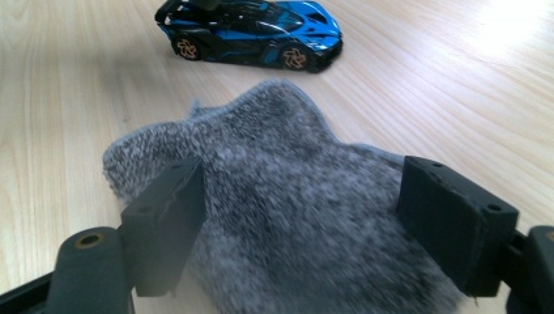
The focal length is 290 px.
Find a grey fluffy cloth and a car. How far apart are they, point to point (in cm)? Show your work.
Grey fluffy cloth: pixel (305, 249), depth: about 8.6 cm
Car: pixel (281, 34), depth: about 21.2 cm
Gap in the image plane: about 11.9 cm
Depth gap = 21.2 - 8.6 = 12.6 cm
Total distance = sqrt(gap in the image plane^2 + depth gap^2) = sqrt(11.9^2 + 12.6^2) = 17.3 cm
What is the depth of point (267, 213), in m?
0.094
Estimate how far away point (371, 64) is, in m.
0.221
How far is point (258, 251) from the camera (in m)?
0.090
